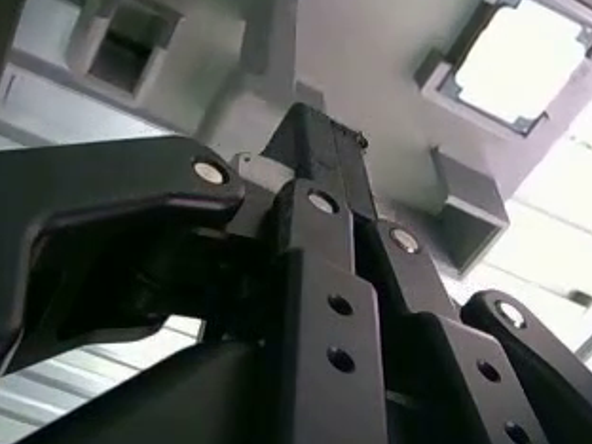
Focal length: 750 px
Question: Find the distance between the cpu at 520,59 and the camera.
Answer: approx. 313 mm

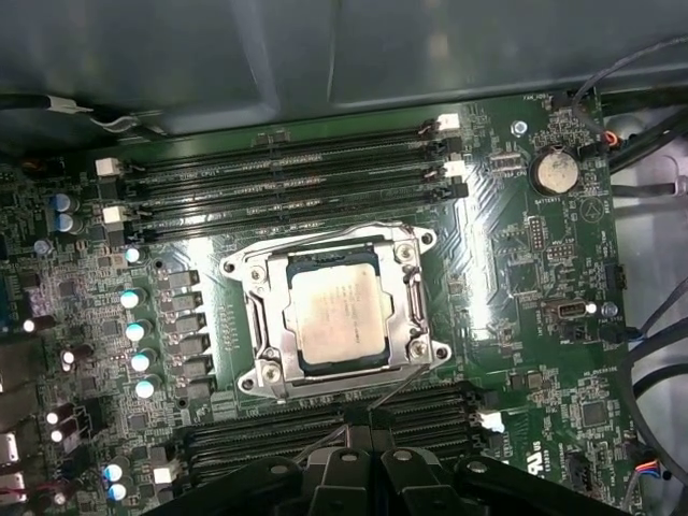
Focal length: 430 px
Question: Find the distance between the point at 187,211 and the camera.
Answer: approx. 198 mm

